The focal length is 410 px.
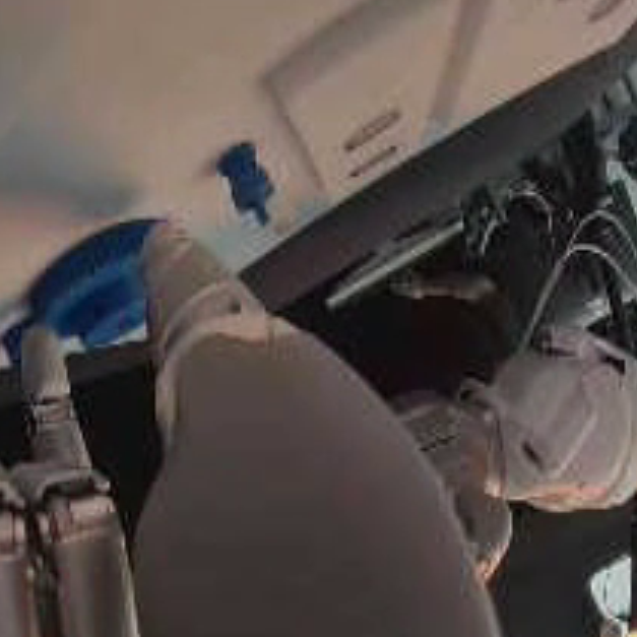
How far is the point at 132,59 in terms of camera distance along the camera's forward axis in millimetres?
73

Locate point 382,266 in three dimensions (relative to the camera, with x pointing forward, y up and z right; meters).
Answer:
(1.603, 0.157, 0.244)

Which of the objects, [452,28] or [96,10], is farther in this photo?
[452,28]

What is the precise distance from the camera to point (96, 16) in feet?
0.19

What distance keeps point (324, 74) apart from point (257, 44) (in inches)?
0.90

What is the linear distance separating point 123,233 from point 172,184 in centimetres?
2.1

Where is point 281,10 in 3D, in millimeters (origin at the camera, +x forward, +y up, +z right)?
(89, 57, -4)

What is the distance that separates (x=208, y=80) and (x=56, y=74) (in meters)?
0.04

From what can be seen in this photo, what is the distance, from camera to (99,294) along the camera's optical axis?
0.442 ft

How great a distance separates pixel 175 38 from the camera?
3.00 inches

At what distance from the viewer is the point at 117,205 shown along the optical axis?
11.9 centimetres

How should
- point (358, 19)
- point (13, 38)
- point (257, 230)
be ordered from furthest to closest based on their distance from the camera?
point (257, 230)
point (358, 19)
point (13, 38)

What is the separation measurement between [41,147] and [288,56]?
0.07 meters

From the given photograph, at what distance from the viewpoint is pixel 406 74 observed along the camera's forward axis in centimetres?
14.1

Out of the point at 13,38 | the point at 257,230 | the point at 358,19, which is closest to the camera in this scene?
the point at 13,38

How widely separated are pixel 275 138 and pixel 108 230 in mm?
65

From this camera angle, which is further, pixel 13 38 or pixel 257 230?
pixel 257 230

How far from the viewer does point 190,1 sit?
0.231 ft

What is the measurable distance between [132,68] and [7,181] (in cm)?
3.6

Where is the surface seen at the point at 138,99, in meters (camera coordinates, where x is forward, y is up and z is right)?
(0.086, 0.042, -0.038)

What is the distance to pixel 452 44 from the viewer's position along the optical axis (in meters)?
0.14

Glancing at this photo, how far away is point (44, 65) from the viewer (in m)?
0.06

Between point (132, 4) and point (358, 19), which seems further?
point (358, 19)
